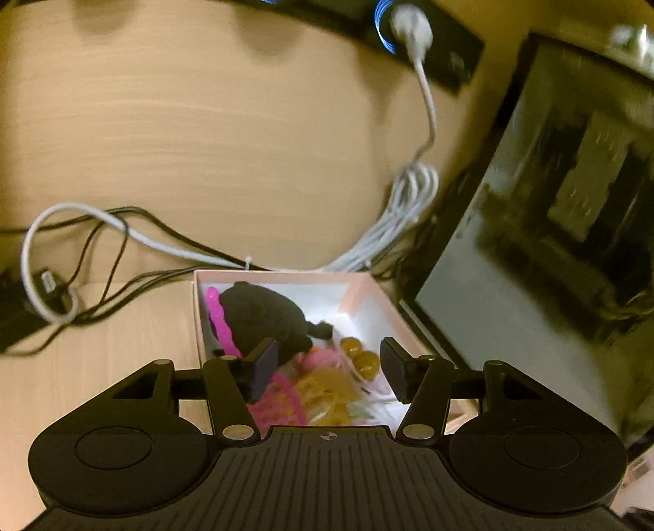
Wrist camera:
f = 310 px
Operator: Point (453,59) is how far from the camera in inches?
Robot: 10.4 inches
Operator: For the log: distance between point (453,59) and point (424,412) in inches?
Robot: 14.2 inches
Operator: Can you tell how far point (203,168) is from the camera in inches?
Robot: 10.3 inches
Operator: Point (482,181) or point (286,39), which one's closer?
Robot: point (286,39)
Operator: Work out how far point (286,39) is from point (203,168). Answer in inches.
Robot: 5.7 inches
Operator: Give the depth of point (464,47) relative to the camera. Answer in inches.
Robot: 10.1 inches
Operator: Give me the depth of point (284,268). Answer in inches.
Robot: 15.2 inches
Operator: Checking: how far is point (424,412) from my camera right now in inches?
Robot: 2.7 inches
